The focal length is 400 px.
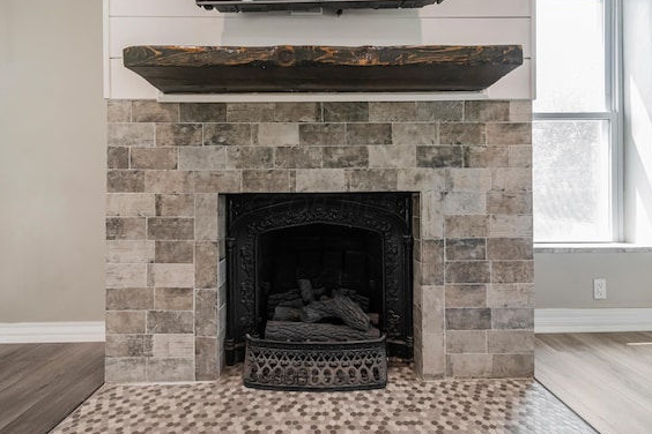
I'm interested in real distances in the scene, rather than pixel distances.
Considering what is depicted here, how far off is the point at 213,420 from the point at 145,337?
57 centimetres

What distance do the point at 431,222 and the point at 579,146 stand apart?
162 cm

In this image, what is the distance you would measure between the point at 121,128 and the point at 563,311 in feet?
9.30

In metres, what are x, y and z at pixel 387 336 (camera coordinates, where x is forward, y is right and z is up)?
(2.14, 0.33, -0.63)

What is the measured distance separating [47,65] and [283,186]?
1.79 m

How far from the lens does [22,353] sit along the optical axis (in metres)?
2.32

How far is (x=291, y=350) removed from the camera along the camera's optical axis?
1.89 metres

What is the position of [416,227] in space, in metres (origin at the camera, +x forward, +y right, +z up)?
(2.01, 0.45, -0.05)

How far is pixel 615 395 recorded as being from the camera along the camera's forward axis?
183cm

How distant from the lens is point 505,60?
1549 millimetres

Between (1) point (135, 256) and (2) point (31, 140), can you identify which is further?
(2) point (31, 140)

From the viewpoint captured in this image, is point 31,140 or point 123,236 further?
point 31,140

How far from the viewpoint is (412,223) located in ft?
6.77

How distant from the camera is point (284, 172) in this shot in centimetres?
191

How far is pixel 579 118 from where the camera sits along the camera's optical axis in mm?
2788

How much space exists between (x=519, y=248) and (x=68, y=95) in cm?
273

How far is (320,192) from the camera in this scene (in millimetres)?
1929

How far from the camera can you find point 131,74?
188cm

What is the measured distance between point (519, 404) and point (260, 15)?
2.11 m

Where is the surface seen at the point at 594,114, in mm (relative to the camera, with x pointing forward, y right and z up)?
(2781, 1868, 714)

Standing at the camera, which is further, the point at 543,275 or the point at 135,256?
the point at 543,275
